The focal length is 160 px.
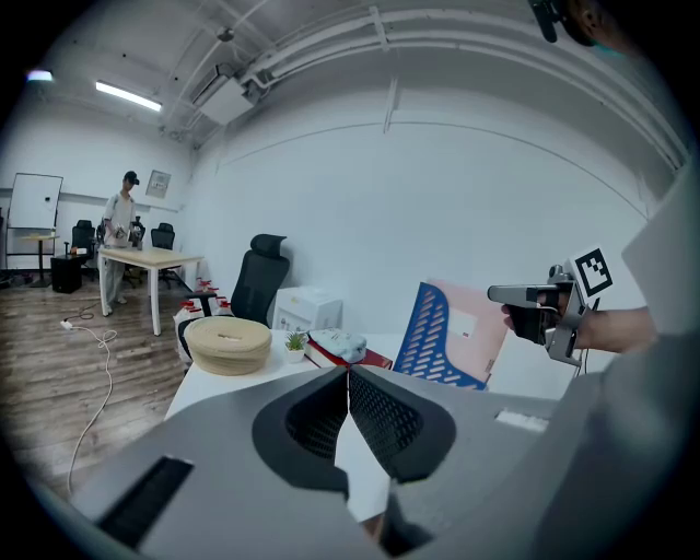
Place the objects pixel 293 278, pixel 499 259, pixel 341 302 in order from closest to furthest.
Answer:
1. pixel 499 259
2. pixel 341 302
3. pixel 293 278

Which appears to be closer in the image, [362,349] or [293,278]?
[362,349]

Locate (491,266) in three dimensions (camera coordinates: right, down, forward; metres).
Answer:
(0.772, -0.077, 0.737)

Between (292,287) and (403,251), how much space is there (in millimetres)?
860

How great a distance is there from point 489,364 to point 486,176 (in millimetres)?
1032

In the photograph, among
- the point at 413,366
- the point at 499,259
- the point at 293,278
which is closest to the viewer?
the point at 413,366

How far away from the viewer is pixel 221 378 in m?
0.295

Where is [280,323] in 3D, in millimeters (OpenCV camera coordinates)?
(-406, 252, 914)

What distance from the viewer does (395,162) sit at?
928 mm

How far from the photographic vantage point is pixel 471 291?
357 mm

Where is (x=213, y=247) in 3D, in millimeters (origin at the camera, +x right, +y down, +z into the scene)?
(-1832, -442, 1843)

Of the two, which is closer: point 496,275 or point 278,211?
point 496,275

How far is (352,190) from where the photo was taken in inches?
41.35

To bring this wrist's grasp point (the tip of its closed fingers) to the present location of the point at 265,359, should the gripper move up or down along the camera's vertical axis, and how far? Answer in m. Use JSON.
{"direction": "down", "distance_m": 0.156}

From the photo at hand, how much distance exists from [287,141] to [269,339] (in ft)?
6.067

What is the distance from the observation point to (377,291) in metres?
0.999

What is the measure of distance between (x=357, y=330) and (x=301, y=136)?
5.852 ft

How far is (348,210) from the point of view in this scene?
1.065 m

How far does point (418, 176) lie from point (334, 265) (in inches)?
31.07

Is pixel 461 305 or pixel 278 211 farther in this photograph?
pixel 278 211

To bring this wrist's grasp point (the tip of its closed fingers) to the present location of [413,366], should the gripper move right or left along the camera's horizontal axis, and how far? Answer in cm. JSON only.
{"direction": "right", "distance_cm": 18.5}

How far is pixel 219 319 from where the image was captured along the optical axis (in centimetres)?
39.8

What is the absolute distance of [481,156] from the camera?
2.326 ft

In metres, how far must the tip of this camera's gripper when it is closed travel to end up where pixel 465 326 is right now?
0.377

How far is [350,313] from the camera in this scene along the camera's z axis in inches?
42.22

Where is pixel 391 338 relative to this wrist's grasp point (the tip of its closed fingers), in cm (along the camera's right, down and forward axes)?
(20.1, 24.2, 68.8)

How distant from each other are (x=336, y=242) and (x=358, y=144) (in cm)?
76.7
